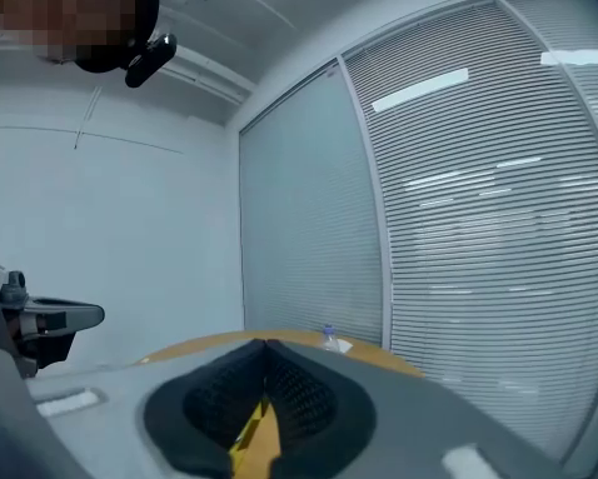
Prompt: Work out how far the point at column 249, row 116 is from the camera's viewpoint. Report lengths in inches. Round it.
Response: 62 in

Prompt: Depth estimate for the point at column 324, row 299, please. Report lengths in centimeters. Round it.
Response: 104 cm

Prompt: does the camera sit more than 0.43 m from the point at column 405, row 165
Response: yes

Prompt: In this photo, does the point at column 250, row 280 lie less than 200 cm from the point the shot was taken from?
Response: yes

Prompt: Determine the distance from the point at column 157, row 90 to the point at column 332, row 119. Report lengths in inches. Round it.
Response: 70 in

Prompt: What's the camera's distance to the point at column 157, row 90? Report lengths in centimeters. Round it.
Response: 129 cm

